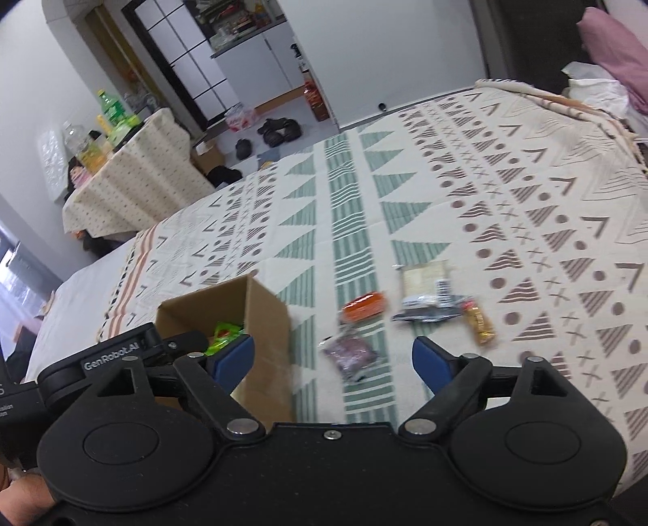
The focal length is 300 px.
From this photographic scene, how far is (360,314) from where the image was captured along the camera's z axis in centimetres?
32.3

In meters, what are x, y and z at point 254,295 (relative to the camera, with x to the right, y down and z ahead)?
(-0.078, 0.029, 0.299)

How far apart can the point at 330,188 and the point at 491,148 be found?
0.290 m

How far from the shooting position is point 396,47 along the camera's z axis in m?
1.185

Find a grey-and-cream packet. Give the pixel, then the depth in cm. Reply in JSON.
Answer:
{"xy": [429, 291], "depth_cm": 29.1}

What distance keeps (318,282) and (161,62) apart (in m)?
3.360

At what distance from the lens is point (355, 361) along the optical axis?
0.288 metres

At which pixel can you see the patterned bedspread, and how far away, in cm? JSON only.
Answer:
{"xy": [506, 194], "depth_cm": 35.5}

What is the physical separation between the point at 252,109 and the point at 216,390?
2707 mm

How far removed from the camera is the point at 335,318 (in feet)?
1.153

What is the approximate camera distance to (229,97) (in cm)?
272.2

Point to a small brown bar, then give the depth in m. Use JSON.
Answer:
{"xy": [480, 324], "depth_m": 0.259}

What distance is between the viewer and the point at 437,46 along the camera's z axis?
1.164 meters

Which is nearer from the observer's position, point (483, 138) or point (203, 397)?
point (203, 397)

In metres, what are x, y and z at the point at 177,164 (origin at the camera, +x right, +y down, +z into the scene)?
(-0.533, -0.353, 0.909)

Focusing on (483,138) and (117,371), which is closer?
(117,371)

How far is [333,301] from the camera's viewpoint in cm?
36.8

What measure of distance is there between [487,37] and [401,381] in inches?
63.69

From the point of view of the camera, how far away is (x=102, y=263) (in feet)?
2.751

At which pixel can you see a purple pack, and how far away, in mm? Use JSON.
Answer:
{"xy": [350, 352], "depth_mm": 296}
